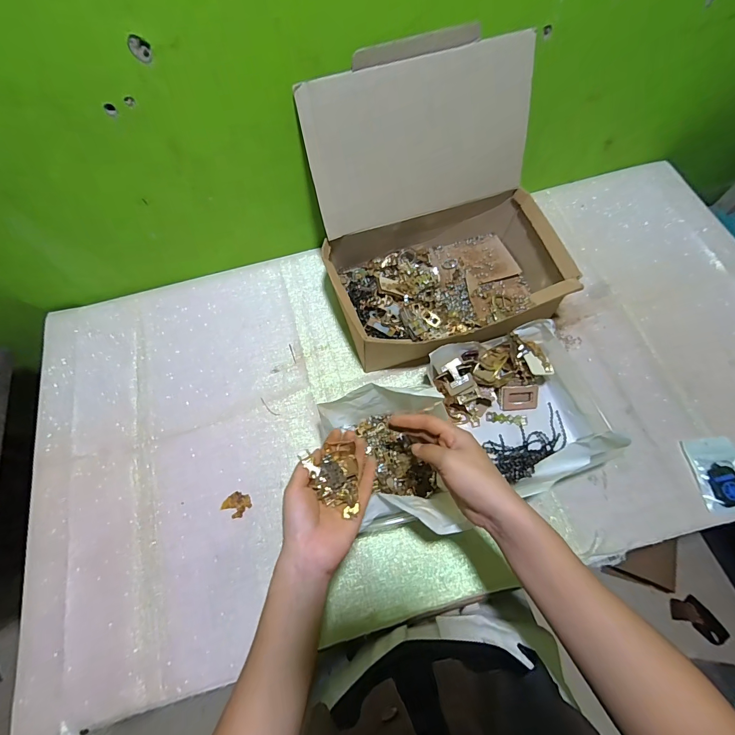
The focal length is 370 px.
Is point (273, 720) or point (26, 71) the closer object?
point (273, 720)

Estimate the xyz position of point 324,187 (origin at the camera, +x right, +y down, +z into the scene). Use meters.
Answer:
(-0.062, -0.250, 0.506)

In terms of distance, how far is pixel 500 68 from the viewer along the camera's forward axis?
0.468 metres

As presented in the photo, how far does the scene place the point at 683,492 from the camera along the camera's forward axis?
1.648 feet

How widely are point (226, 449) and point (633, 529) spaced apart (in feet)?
1.842

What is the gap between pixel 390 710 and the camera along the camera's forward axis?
26.8 centimetres

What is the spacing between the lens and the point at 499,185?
573 mm

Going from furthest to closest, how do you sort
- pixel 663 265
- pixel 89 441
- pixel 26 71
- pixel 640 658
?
pixel 663 265 > pixel 89 441 > pixel 26 71 > pixel 640 658

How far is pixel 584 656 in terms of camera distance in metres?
0.290

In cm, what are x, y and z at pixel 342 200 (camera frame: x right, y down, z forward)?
(-3.7, -24.0, 52.5)

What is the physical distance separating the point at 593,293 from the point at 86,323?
0.860 meters

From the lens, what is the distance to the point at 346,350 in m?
0.605

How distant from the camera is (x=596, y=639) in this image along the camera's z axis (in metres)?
0.284

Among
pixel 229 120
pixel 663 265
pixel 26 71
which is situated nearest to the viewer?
pixel 26 71

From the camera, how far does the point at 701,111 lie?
69.1cm

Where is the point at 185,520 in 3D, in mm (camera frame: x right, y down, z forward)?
(-255, 212, 502)

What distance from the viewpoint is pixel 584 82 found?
1.822 feet

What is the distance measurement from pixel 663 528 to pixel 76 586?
2.492ft

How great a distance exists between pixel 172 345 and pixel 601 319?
711mm

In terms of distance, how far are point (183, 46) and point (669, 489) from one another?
0.786m

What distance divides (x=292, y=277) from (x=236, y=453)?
31.6 cm

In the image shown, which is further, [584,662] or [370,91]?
[370,91]

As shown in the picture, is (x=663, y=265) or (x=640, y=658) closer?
(x=640, y=658)
